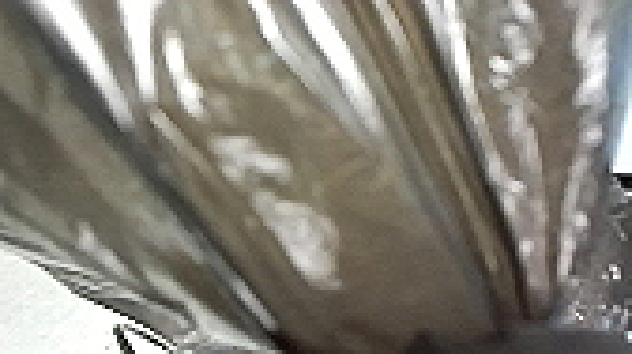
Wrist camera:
Prompt: Say the depth of pixel <58, 126>. Report lengths in cm. Digits only.
Response: 8.8

Prompt: Depth to pixel <9, 118>, please. Report lengths in cm. Digits only.
Response: 8.0

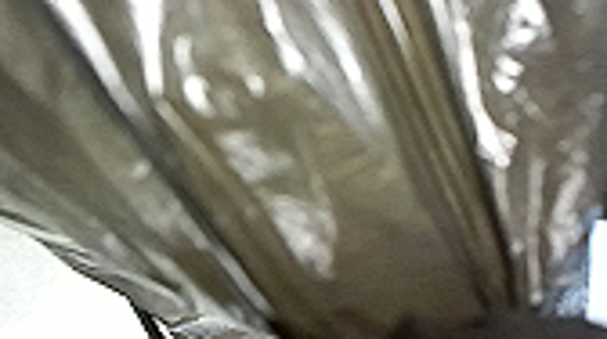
Prompt: Say the depth of pixel <5, 77>. Report lengths in cm. Digits only.
Response: 9.0

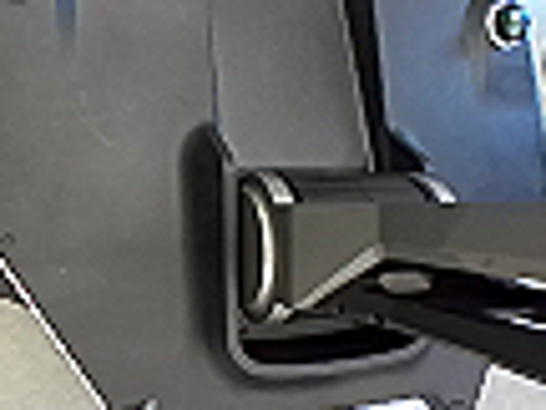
Prompt: Say the depth of pixel <442, 103>. Report lengths in cm. Digits only.
Response: 54.7

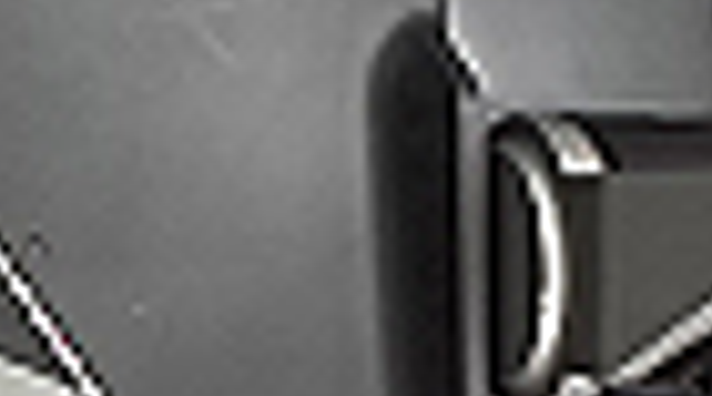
Prompt: Say the depth of pixel <259, 147>. Report lengths in cm. Digits only.
Response: 40.5

